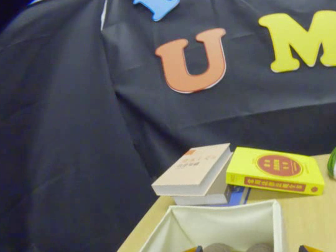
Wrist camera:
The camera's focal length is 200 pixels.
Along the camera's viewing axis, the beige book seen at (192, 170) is 59 cm out.
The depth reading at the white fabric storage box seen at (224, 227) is 28 cm.
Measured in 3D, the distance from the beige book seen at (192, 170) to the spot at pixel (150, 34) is 83 cm.
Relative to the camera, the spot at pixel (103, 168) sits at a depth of 98 cm.
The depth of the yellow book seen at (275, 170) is 46 cm.
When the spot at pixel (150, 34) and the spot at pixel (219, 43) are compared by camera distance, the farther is the spot at pixel (150, 34).
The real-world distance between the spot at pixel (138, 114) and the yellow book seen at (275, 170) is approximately 77 cm.
